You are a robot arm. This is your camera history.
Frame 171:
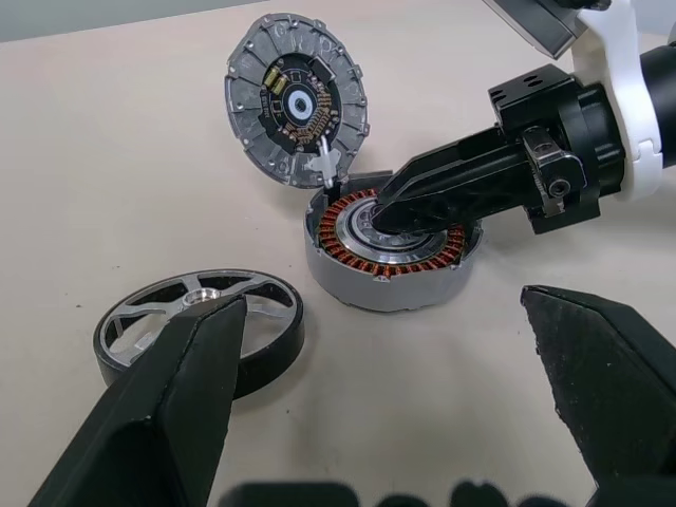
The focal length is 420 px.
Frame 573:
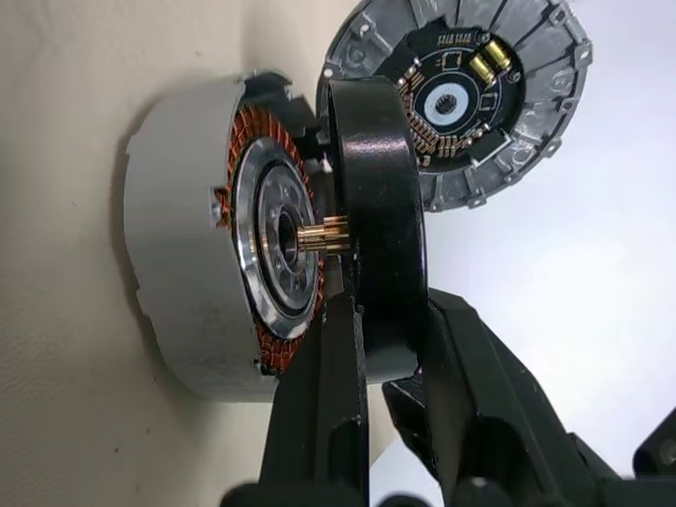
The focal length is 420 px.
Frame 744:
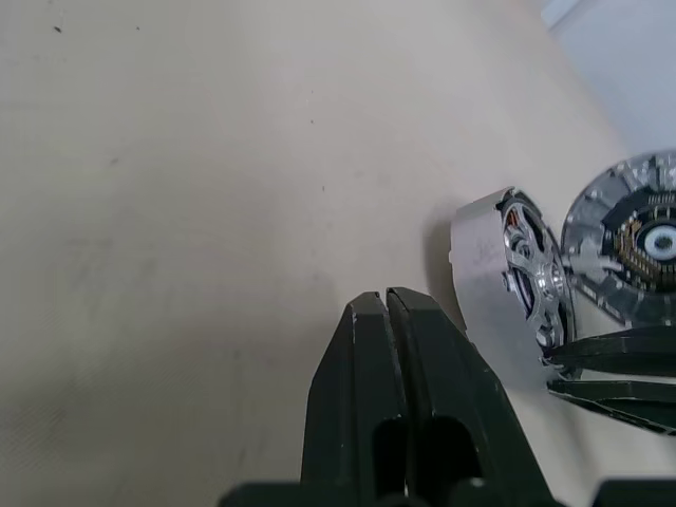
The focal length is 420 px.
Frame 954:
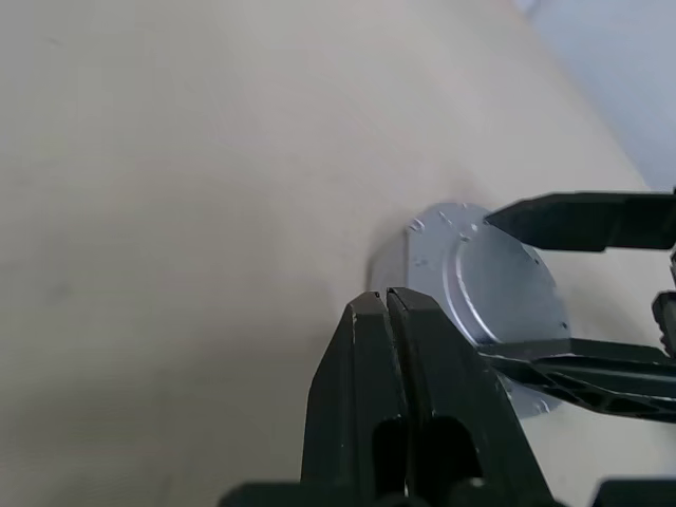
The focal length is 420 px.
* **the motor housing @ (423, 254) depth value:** 6.4 inches.
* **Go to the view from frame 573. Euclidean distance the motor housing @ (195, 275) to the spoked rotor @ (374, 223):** 1.5 inches.
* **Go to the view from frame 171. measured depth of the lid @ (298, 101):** 8.6 inches.
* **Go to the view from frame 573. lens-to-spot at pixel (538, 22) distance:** 4.8 inches.
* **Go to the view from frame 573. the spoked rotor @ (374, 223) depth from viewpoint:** 3.4 inches.
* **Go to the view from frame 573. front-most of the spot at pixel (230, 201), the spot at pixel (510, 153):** The spot at pixel (230, 201).
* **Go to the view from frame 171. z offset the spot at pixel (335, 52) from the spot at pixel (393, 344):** 1.6 inches.
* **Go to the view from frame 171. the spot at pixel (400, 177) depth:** 7.8 inches.
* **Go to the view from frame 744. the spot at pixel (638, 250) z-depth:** 7.5 inches.
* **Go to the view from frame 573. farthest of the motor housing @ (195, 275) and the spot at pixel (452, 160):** The spot at pixel (452, 160).
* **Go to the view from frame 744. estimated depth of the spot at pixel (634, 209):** 7.6 inches.
